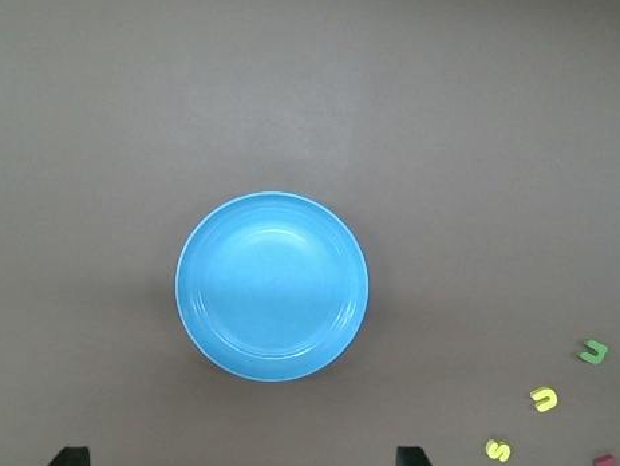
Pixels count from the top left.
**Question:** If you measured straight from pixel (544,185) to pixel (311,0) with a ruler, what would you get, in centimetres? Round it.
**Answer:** 31 cm.

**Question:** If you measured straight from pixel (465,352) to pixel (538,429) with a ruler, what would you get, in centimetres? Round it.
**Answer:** 12 cm.

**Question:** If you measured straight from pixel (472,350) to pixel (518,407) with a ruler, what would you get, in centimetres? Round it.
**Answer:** 9 cm.

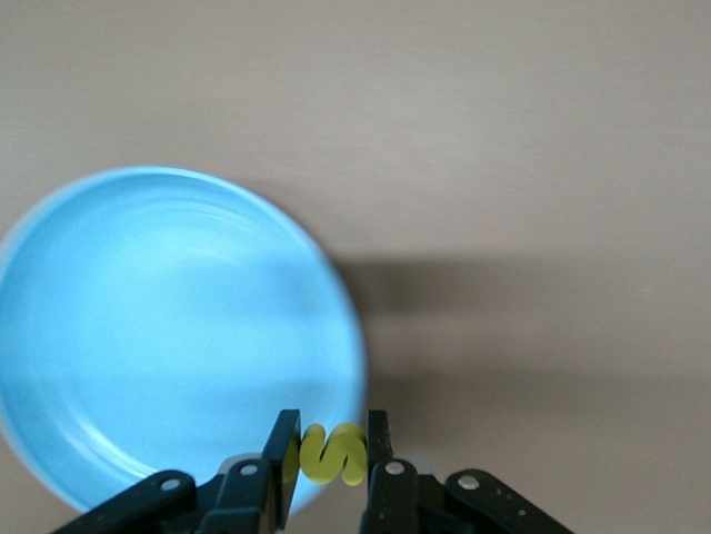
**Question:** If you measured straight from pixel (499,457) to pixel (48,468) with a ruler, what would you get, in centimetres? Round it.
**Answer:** 25 cm.

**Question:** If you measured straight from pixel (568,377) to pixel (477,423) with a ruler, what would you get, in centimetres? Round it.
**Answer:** 5 cm.

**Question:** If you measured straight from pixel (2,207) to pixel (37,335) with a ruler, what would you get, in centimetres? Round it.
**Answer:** 8 cm.

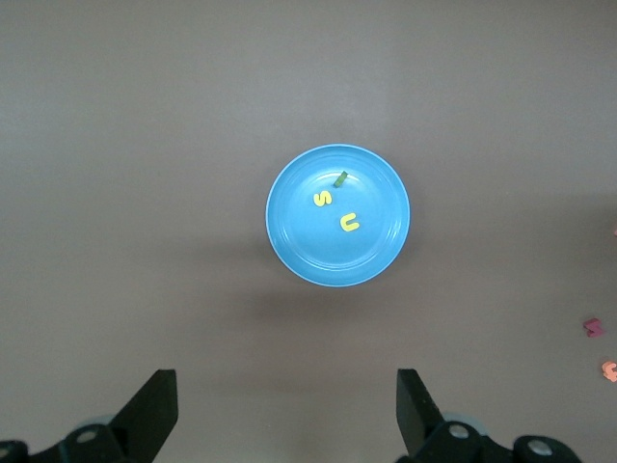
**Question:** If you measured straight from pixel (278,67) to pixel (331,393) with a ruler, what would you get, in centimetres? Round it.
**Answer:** 49 cm.

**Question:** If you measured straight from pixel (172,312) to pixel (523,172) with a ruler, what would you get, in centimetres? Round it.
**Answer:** 55 cm.

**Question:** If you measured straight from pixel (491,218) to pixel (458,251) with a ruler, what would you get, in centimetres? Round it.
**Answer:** 7 cm.

